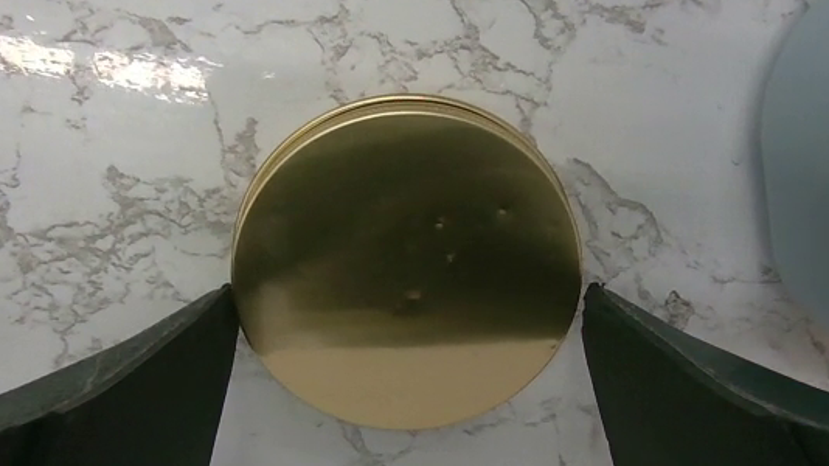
required jaw opening for the flat round gold lid:
0.079 m
depth of the grey-blue oval tray:
0.117 m
the flat round gold lid depth estimate:
0.135 m
